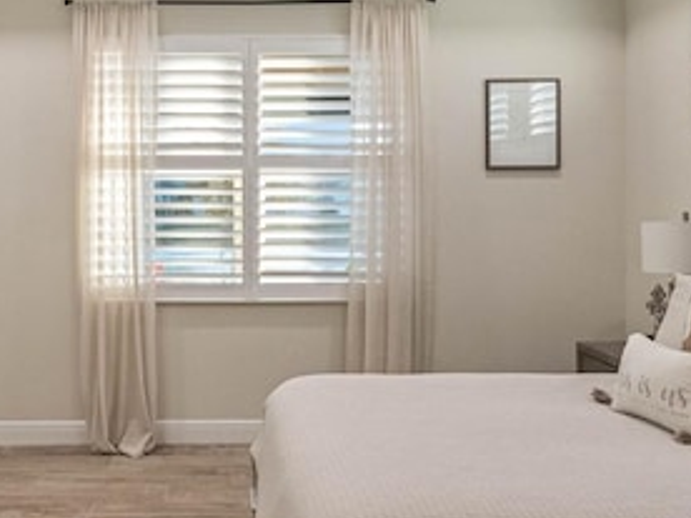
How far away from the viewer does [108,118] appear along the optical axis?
456 cm

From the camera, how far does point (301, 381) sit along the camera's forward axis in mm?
3324

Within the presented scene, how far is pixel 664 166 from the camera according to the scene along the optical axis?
4.66 metres

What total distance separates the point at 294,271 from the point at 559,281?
1408mm

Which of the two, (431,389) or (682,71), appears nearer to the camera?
(431,389)

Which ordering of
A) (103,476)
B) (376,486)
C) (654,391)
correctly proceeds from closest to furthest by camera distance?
(376,486) < (654,391) < (103,476)

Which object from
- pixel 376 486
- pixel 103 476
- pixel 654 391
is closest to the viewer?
pixel 376 486

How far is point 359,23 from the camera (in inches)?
186

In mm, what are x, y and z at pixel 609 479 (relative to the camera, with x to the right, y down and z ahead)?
(607, 511, 2285)

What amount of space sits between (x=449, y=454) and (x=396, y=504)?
414 mm

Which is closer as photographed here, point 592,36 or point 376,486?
point 376,486

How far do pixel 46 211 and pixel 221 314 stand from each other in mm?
1078

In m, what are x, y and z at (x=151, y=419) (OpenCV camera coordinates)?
(-1.01, 0.83, 4.71)

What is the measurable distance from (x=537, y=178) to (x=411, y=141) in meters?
0.74

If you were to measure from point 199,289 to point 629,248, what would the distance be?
2.28m

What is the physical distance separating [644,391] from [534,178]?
2295 mm

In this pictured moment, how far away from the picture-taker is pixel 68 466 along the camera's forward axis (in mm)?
4437

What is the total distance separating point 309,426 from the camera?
2760 mm

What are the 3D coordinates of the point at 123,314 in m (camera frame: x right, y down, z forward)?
(-1.15, 0.28, 4.65)

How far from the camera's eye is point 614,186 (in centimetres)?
508

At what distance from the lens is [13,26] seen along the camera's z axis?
4.57 m

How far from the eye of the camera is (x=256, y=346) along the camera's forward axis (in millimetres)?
4867

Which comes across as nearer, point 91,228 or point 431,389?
point 431,389
